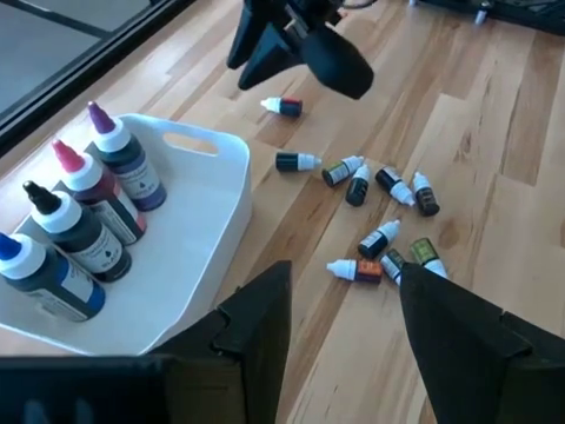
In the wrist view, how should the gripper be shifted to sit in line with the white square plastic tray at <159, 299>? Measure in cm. 15 centimeters left and 13 centimeters down.
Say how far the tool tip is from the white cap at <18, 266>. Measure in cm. 25 centimeters.
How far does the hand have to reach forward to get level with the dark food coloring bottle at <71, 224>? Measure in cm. 16 centimeters.
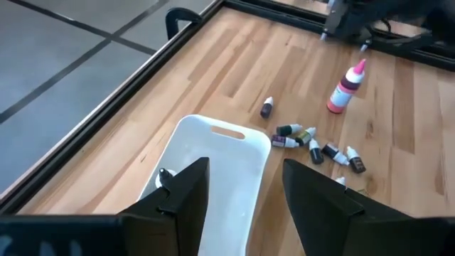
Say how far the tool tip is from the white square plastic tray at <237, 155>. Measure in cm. 29 centimeters.
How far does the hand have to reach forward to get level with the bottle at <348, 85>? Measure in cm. 32 centimeters.
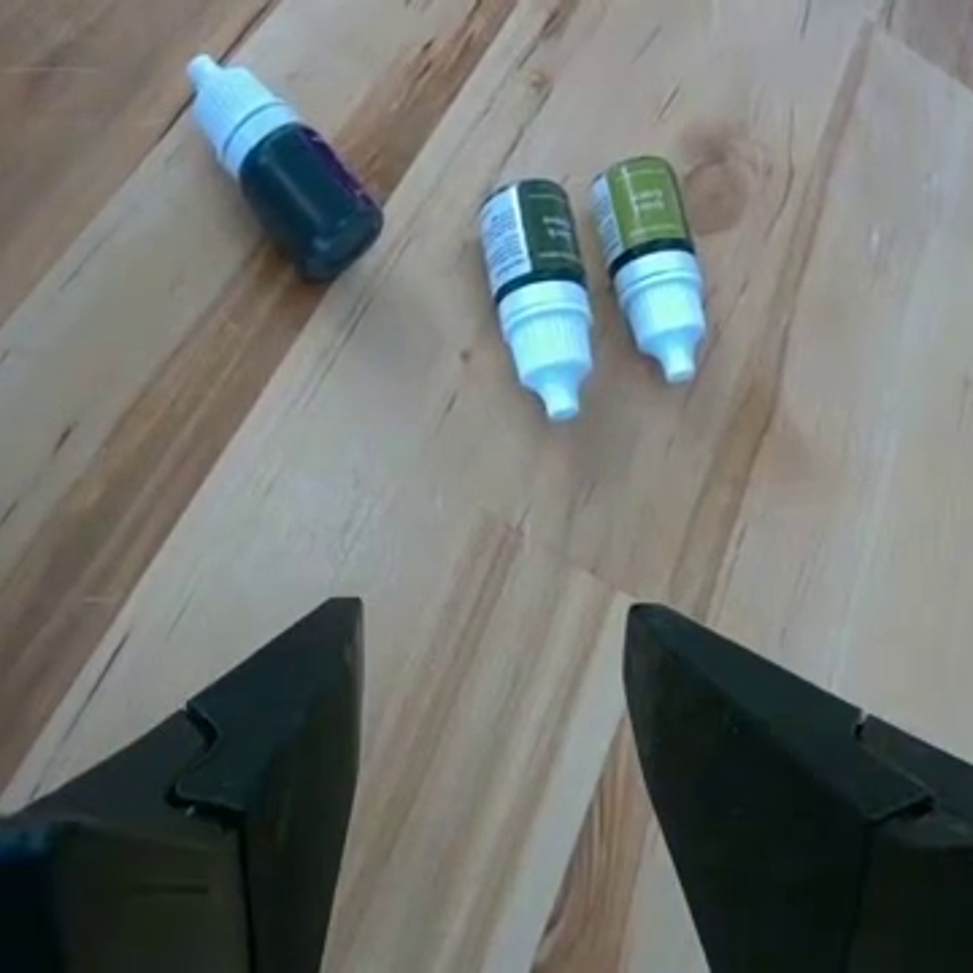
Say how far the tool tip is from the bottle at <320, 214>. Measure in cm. 10 centimeters.
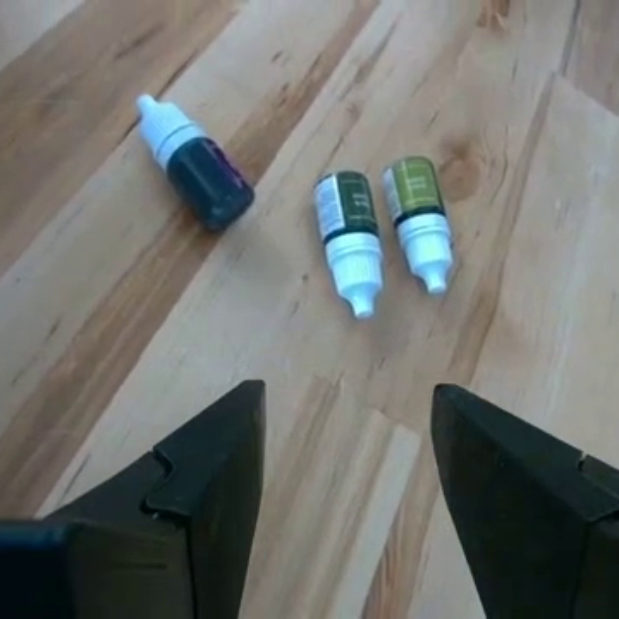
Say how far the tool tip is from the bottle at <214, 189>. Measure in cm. 10 centimeters.
